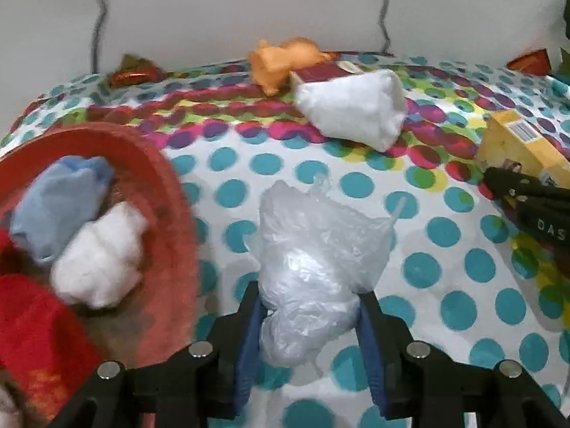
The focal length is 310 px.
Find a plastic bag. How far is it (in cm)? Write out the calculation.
Location: (320, 253)
Edge pixels: (279, 365), (333, 201)
Span in the image = √((333 - 279)² + (365 - 201)²) = 173 px
Actual span ≈ 5.9 cm
Distance = focal length · actual span / span in the image = 310 · 5.9 / 173 = 10.6 cm
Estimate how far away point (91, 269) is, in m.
0.137
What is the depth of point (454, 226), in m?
0.195
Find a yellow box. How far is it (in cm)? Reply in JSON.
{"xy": [513, 145], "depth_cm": 18.4}
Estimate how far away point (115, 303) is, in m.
0.147
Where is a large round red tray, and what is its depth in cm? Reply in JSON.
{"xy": [151, 324], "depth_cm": 15.0}
